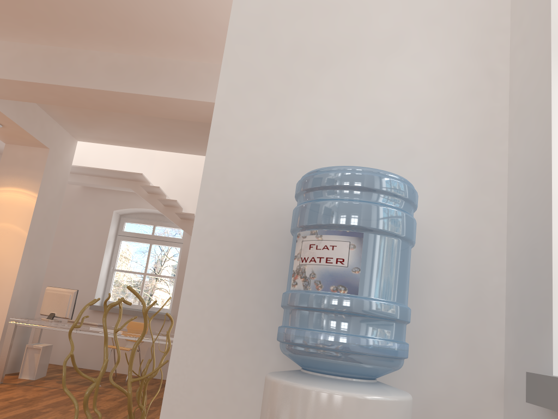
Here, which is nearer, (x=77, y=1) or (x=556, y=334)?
(x=556, y=334)

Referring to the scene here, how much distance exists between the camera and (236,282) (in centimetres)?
170

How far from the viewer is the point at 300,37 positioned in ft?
6.34

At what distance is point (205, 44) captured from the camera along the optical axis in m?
4.34

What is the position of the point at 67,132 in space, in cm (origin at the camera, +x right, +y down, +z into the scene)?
(-309, -113, 708)

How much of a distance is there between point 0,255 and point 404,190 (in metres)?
6.37

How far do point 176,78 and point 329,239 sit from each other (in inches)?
147

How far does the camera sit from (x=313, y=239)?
4.40 ft

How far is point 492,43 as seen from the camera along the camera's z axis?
1.91m

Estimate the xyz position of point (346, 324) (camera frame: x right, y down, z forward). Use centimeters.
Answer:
(17, 30, 124)

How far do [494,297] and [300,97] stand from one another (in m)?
1.01

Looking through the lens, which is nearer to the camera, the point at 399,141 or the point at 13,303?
the point at 399,141

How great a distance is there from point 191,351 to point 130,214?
24.6 feet

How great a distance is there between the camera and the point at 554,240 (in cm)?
141

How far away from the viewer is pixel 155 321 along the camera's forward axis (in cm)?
794

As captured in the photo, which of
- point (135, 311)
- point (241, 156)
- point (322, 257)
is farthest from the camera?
point (135, 311)

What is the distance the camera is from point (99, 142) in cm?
732

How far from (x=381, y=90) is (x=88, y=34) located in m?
3.53

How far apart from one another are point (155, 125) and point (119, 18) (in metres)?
2.33

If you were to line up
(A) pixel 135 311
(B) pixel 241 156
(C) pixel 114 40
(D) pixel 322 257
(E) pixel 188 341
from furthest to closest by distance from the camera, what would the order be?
(A) pixel 135 311 > (C) pixel 114 40 > (B) pixel 241 156 > (E) pixel 188 341 > (D) pixel 322 257

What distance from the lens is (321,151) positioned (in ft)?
5.95

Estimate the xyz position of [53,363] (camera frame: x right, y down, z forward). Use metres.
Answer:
(-3.65, 2.48, 7.80)

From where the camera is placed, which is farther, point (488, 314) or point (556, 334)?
point (488, 314)
